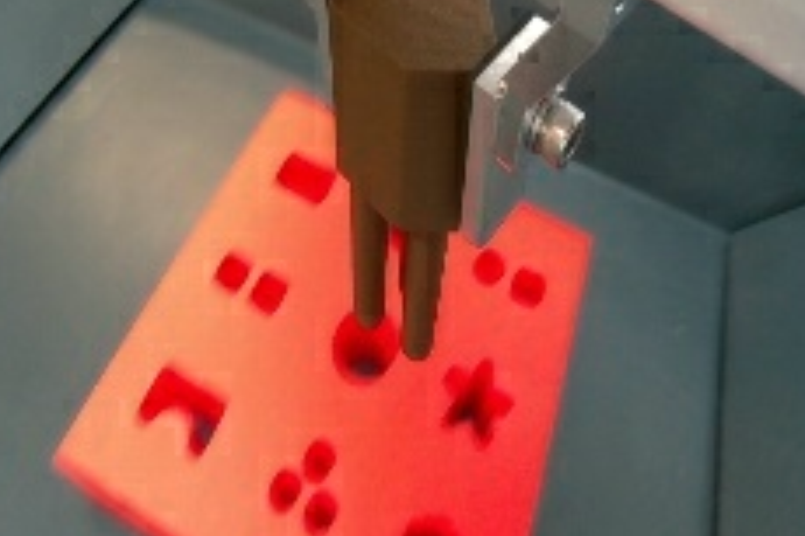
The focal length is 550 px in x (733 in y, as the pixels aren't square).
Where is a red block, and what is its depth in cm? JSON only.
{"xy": [288, 450], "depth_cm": 28.0}
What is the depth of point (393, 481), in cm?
27.6
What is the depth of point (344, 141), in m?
0.143
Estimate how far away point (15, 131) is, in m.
0.415
